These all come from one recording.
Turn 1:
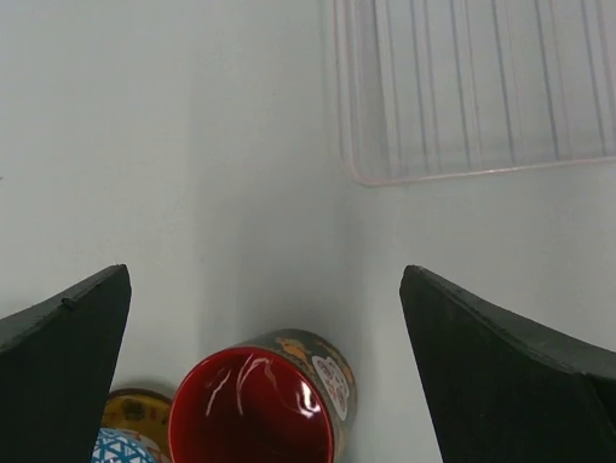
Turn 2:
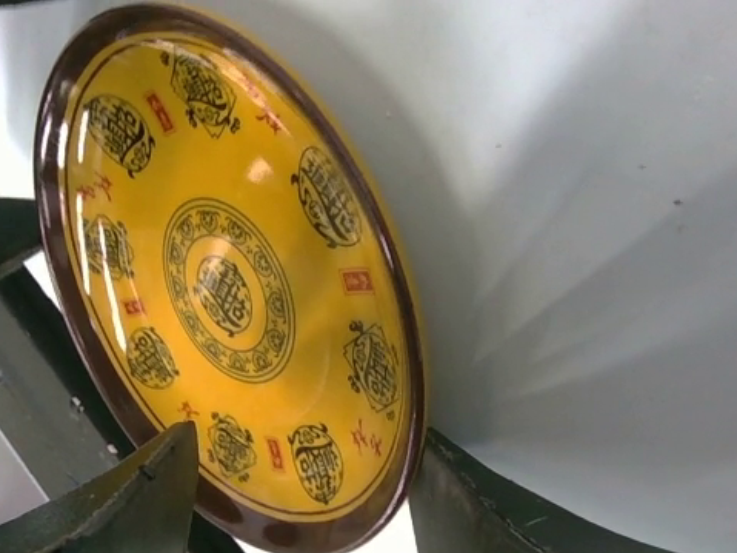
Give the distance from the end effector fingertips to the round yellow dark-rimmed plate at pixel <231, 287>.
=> 4.5 cm
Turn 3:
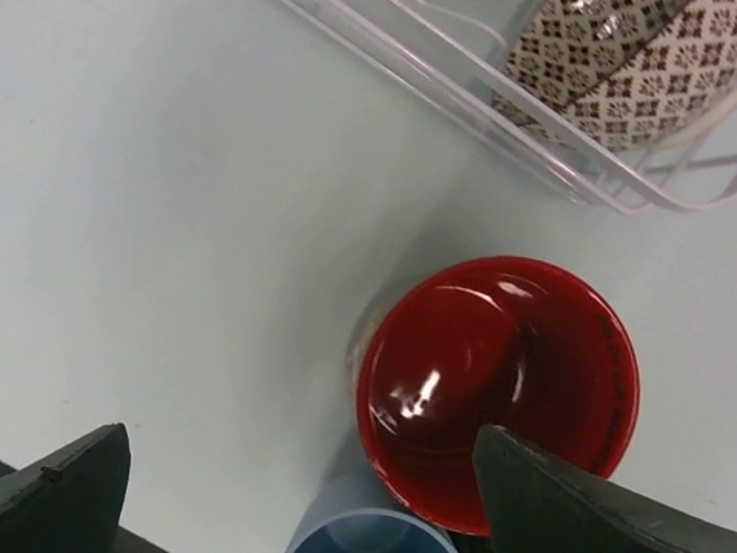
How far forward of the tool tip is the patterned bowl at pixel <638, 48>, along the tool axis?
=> 15.2 cm
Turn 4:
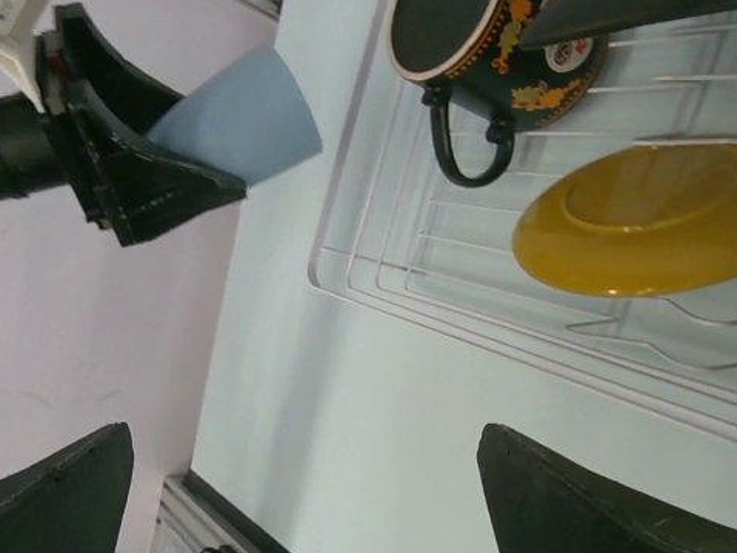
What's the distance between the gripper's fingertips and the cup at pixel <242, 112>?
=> 28.1 cm
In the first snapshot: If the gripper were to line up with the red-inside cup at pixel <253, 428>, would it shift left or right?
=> left
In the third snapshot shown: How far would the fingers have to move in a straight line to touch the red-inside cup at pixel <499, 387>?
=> 18.6 cm
